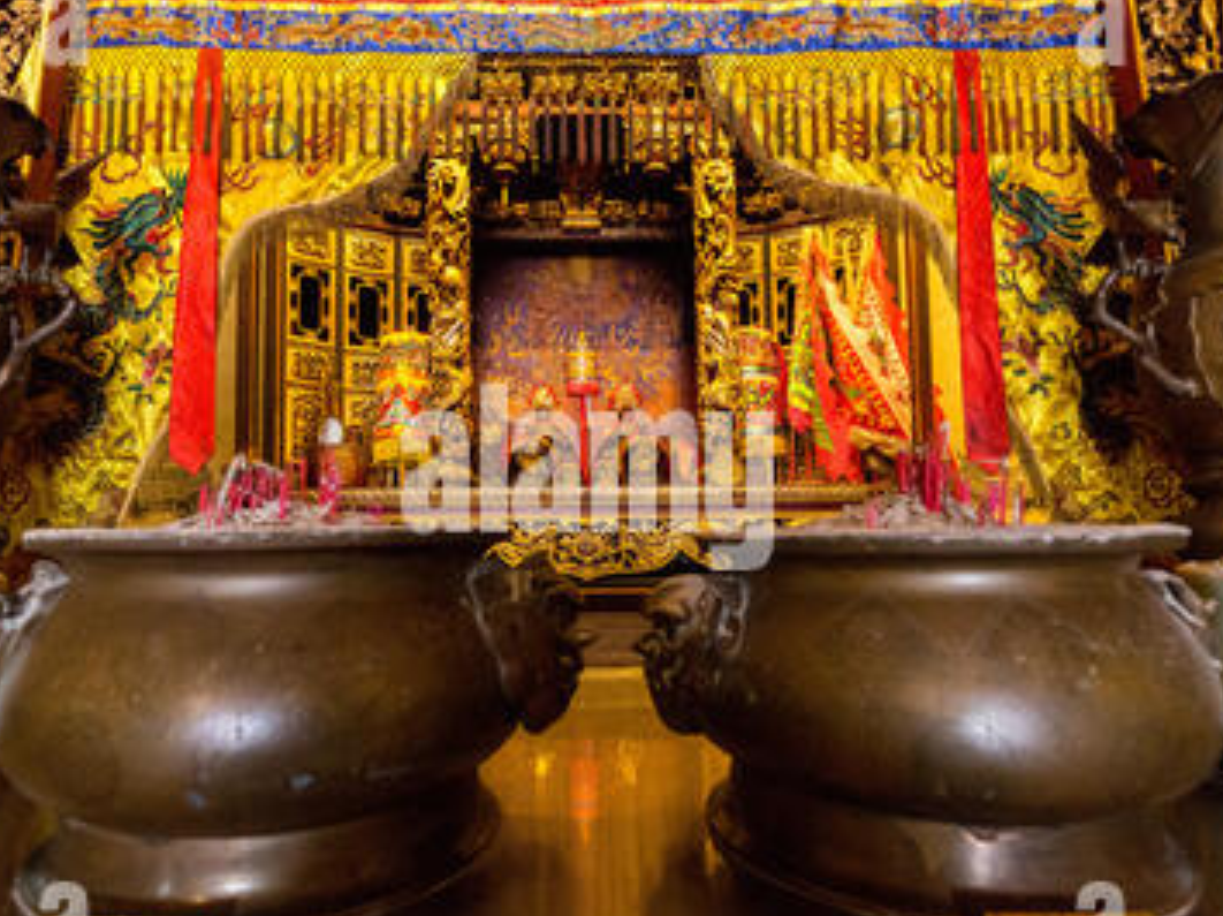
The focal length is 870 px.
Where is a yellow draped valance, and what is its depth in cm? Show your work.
Position in the image: (1034, 222)
Endpoints: (844, 53), (1172, 513)
Size in pixels = sqrt((1172 - 844)^2 + (513 - 53)^2) = 565 px
Actual size ≈ 106.3 cm
Distance from the camera = focal length * actual size / size in pixels = 870 * 106.3 / 565 = 163.7 cm
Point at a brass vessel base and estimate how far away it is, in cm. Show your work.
Position in the image: (941, 858)
Endpoints: (713, 838), (1200, 883)
Size in pixels = sqrt((1200 - 713)^2 + (883 - 838)^2) = 489 px
Actual size ≈ 50.6 cm
Distance from the camera = focal length * actual size / size in pixels = 870 * 50.6 / 489 = 90.0 cm
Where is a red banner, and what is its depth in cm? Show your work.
Position in the image: (198, 274)
Endpoints: (191, 471), (212, 50)
Size in pixels = sqrt((212 - 191)^2 + (471 - 50)^2) = 422 px
Actual size ≈ 77.9 cm
Distance from the camera = focal length * actual size / size in pixels = 870 * 77.9 / 422 = 160.6 cm
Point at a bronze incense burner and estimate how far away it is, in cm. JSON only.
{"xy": [267, 713], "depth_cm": 84.9}
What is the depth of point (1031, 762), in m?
0.839
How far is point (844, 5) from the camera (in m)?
1.595
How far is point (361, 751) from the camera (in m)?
0.876
